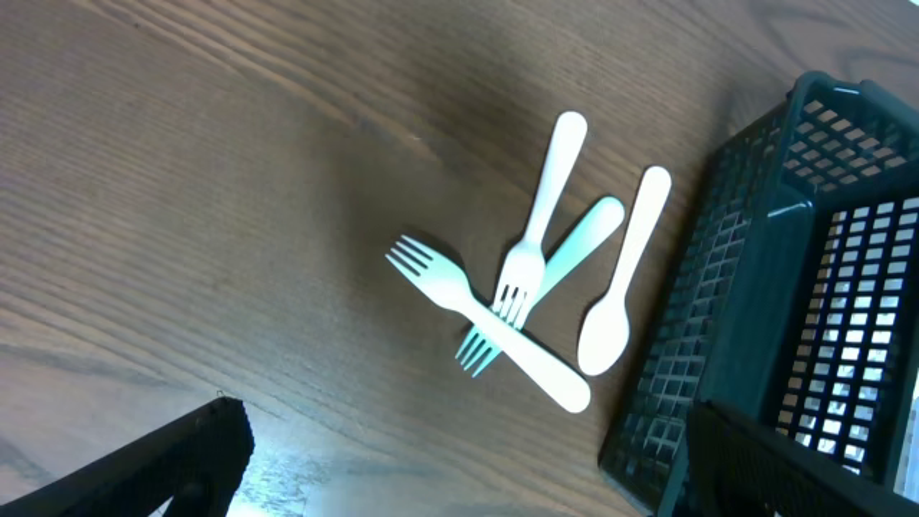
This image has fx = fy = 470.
[request] Should a planner that only sees the right half of the picture be able to grasp the dark basket near (780, 338)?
[reply] yes
[request] Swinging the camera left or right: which one points it more away from the dark basket near (780, 338)?
[reply] left
